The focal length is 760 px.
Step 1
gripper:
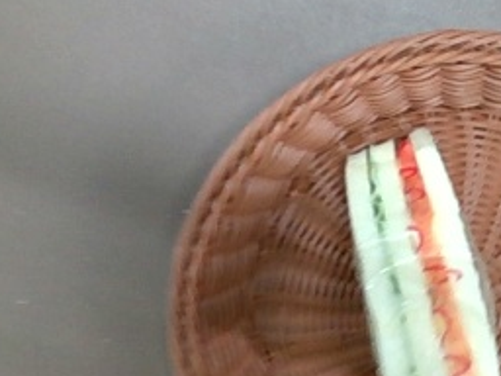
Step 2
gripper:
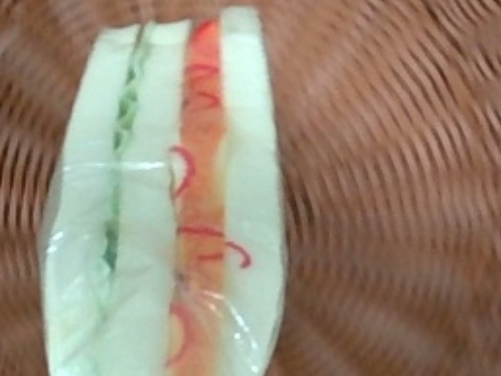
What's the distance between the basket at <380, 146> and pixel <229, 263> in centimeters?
Approximately 14.5 centimetres.

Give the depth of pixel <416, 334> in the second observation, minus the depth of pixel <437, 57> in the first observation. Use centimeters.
-5.0 centimetres.

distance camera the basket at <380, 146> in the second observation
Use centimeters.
Approximately 28.7 centimetres.

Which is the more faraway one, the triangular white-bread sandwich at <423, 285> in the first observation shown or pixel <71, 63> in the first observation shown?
Pixel <71, 63> in the first observation shown.

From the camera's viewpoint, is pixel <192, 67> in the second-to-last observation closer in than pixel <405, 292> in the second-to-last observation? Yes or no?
No.

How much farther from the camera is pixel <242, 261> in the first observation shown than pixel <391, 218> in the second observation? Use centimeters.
11.7 centimetres.

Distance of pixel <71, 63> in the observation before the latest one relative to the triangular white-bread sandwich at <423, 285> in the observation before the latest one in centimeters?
Approximately 22.9 centimetres.

